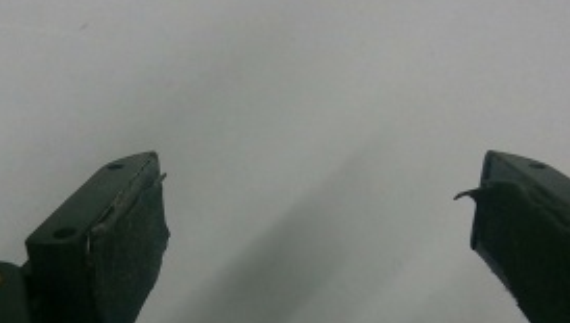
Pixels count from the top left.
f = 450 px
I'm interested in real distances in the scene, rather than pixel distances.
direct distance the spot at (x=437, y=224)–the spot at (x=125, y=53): 4.8 in
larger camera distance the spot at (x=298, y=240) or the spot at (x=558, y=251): the spot at (x=298, y=240)
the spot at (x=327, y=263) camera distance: 5.7 in
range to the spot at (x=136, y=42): 6.3 in
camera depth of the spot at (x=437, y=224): 6.0 in
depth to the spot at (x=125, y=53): 6.3 in
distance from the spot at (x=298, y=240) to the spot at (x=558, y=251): 3.2 in
